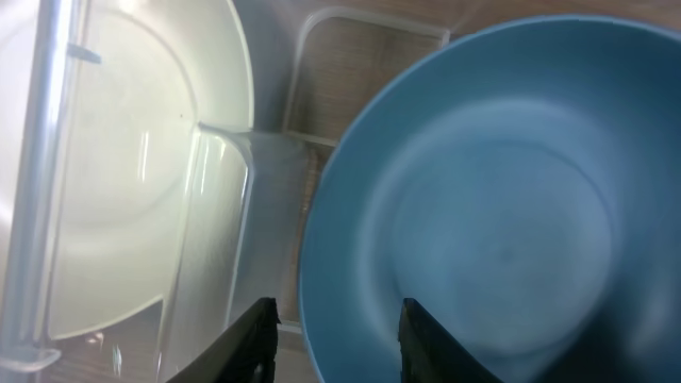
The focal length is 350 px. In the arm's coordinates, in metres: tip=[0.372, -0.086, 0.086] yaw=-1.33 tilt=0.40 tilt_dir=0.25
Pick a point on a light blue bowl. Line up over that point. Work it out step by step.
Light blue bowl: pixel (495, 213)
Going straight down, the gripper lands at: (340, 256)
Error right in the image ≈ 0.081 m
Error up in the image ≈ 0.019 m
Image right, in the arm's axes = (cos(yaw), sin(yaw)) = (cos(-1.33), sin(-1.33)) = (0.238, -0.971)
Image up, in the arm's axes = (-sin(yaw), cos(yaw)) = (0.971, 0.238)
Move = error right * image right + error up * image up = 0.081 * (0.238, -0.971) + 0.019 * (0.971, 0.238) = (0.038, -0.074) m
New position = tip + move = (0.372, -0.086) + (0.038, -0.074) = (0.410, -0.160) m
Distance to move = sqrt(0.038^2 + (-0.074)^2) = 0.083 m
Lined up before moving (within 0.02 m)? 0.083 >= 0.02, so no
